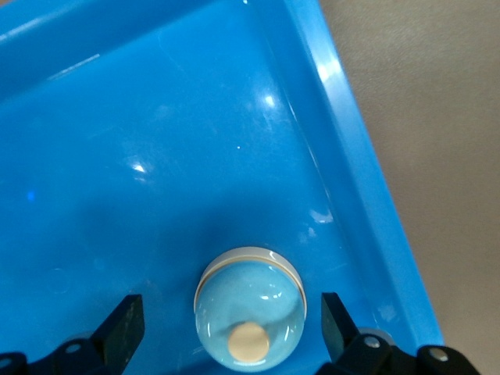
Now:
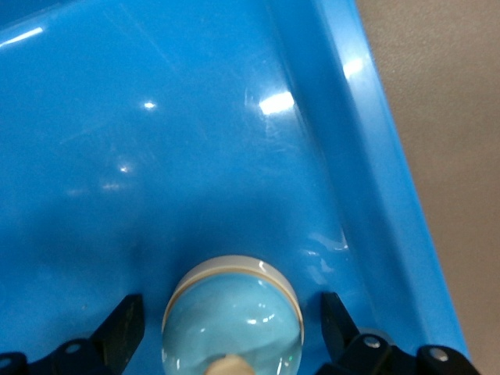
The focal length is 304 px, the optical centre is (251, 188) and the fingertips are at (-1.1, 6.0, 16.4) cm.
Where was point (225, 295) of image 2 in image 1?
[243, 278]
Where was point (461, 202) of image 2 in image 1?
[430, 189]
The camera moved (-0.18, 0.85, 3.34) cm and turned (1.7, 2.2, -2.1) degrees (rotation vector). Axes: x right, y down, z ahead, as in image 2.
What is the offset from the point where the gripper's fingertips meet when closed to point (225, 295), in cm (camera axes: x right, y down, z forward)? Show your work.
Same point in image 1: (243, 278)
Lens distortion: small
Corrected for the turn = (243, 278) rotated by (-1.7, -2.2, 2.1) degrees = (228, 288)
Shift in y = 288 - 295 = -7 px, too small to triangulate
Depth ≈ 12.3 cm
Right of the camera = (x - centre x) × depth / focal length = (225 - 251) × 12.3 / 304 = -1.1 cm
Down from the camera = (y - centre y) × depth / focal length = (295 - 188) × 12.3 / 304 = 4.3 cm
From the fingertips = (right, down, depth) - fingertips = (-1.1, 4.3, 12.3) - (-1.1, 6.0, 16.4) = (0.0, -1.7, -4.1) cm
If I closed now, would that point be between the fingertips? no
